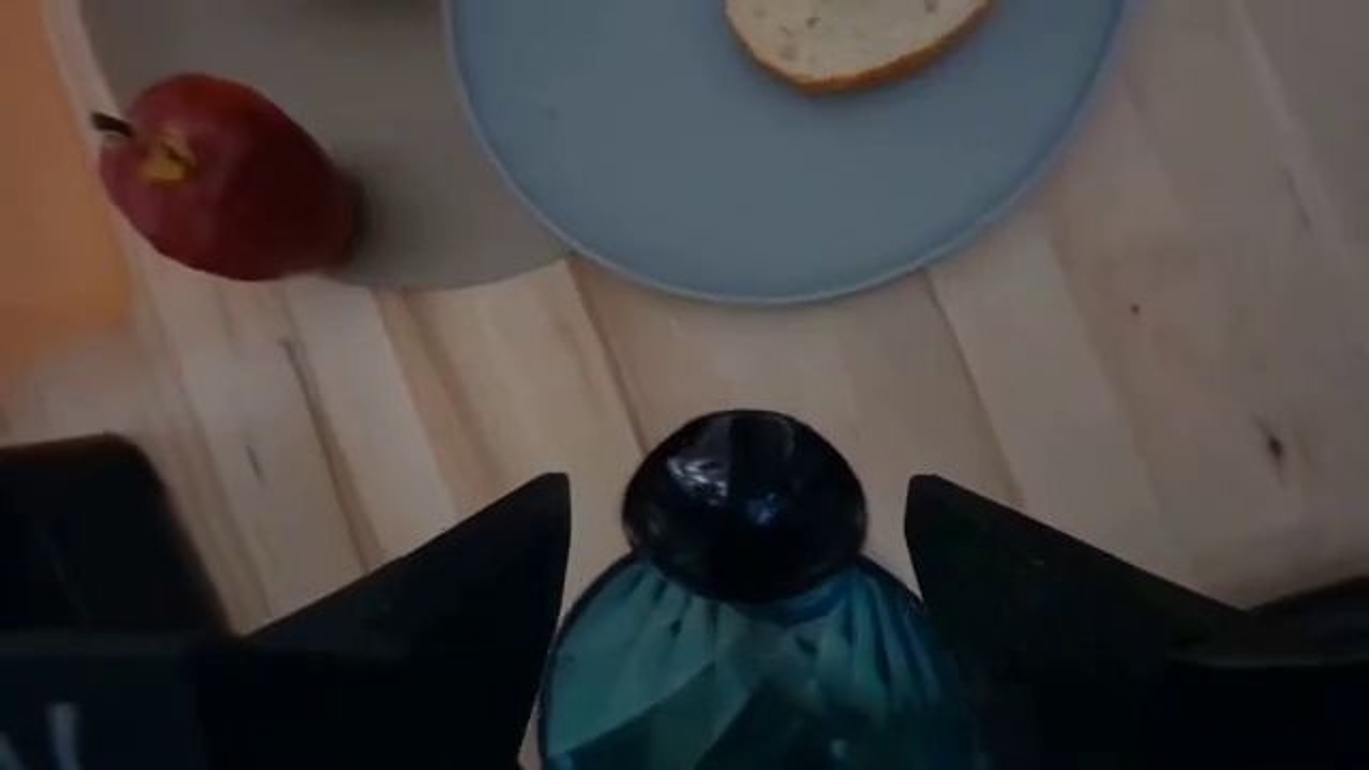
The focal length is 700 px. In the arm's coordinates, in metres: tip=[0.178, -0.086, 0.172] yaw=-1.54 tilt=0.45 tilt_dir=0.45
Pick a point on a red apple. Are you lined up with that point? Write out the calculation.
Red apple: at (225, 185)
Spot straight below the gripper: (798, 463)
Error right in the picture ≈ -0.198 m
Error up in the picture ≈ 0.100 m
Picture right, in the arm's axes = (cos(yaw), sin(yaw)) = (cos(-1.54), sin(-1.54)) = (0.031, -1.000)
Picture up, in the arm's axes = (-sin(yaw), cos(yaw)) = (1.000, 0.031)
Move = error right · picture right + error up · picture up = -0.198 · (0.031, -1.000) + 0.100 · (1.000, 0.031) = (0.094, 0.201) m
Goal = tip + move = (0.178, -0.086) + (0.094, 0.201) = (0.272, 0.115) m
Length of the move = √(0.094² + 0.201²) = 0.222 m
Lined up (within 0.02 m)? 0.222 ≥ 0.02, so no
